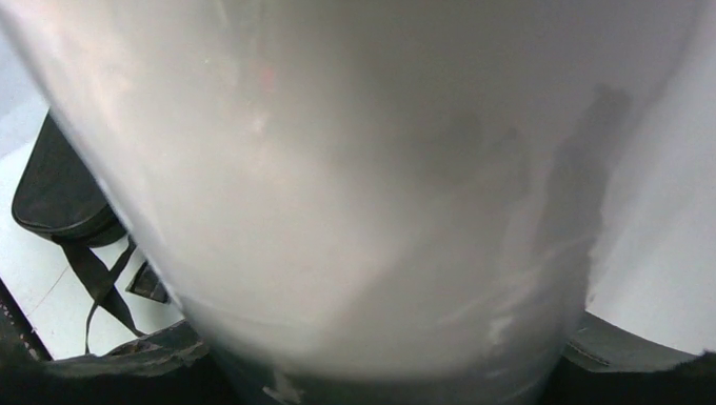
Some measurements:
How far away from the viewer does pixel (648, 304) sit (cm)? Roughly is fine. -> 32 cm
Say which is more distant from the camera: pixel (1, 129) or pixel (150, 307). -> Pixel (1, 129)
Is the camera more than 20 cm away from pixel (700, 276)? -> Yes
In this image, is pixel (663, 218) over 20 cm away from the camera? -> Yes
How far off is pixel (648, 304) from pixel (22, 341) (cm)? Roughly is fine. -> 46 cm
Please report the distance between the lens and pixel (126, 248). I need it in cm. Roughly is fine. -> 35 cm
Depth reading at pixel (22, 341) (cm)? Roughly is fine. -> 35 cm
